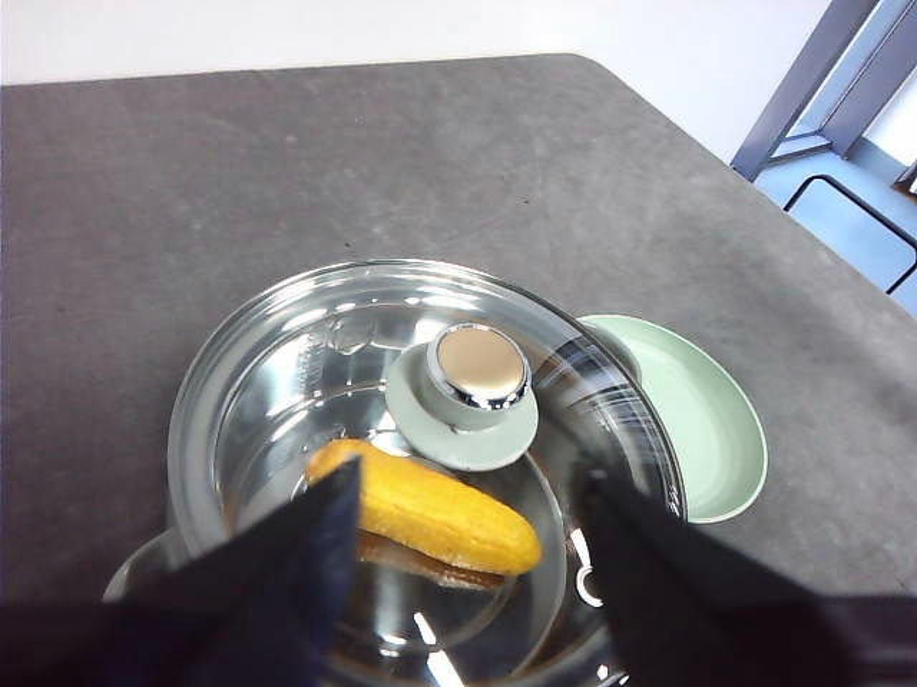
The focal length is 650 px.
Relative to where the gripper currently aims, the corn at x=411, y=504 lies 0.026 metres left and 0.102 metres down.
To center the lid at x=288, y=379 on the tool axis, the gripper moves 0.097 metres left and 0.068 metres down.
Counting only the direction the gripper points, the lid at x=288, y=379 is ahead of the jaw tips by 0.205 metres.
